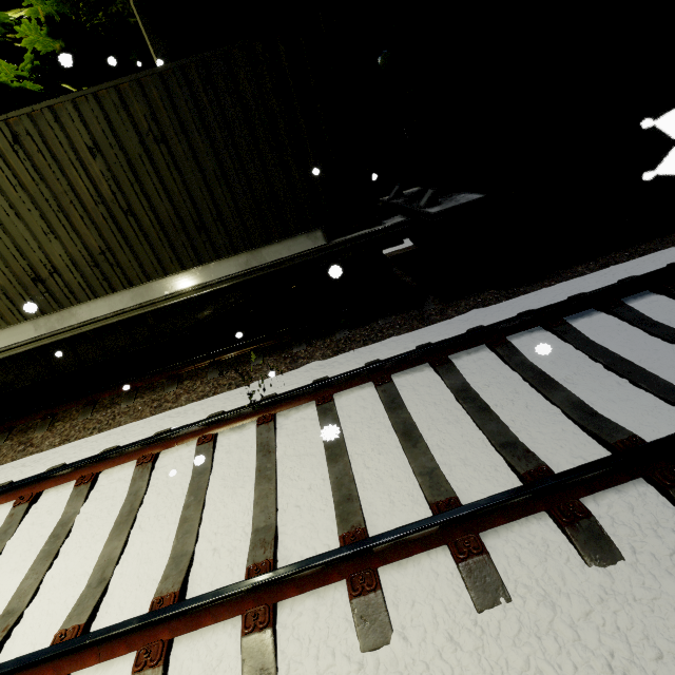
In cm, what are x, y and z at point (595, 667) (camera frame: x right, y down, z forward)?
(138, 176, 180)

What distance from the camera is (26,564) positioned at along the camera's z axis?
338cm

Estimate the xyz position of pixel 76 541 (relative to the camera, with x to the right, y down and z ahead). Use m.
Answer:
(-2.66, 2.08, 3.44)

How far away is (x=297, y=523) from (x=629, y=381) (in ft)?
11.3

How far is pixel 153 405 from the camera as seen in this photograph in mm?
5574

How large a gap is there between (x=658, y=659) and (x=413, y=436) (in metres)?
1.99

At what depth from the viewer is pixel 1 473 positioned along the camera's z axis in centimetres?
509

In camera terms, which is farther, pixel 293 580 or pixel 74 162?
pixel 74 162

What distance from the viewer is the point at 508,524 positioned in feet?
8.11

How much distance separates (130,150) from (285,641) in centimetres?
557

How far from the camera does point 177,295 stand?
518 cm

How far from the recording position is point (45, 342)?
17.0 ft

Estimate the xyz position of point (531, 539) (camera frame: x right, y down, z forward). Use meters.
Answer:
(1.35, 1.41, 2.36)

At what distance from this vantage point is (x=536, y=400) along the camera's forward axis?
11.2 ft

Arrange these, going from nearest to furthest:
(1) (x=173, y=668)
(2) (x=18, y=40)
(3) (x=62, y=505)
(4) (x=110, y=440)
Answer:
(1) (x=173, y=668) → (3) (x=62, y=505) → (4) (x=110, y=440) → (2) (x=18, y=40)

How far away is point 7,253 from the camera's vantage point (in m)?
4.79

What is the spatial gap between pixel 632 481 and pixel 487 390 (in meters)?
1.40

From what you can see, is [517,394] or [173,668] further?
[517,394]

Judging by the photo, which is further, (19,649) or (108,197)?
(108,197)

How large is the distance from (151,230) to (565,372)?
18.7 feet

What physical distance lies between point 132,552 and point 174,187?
4.43 metres

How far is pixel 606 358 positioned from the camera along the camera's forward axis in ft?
11.8

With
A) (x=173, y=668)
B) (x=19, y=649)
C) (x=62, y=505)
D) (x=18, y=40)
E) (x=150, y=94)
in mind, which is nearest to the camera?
(x=173, y=668)
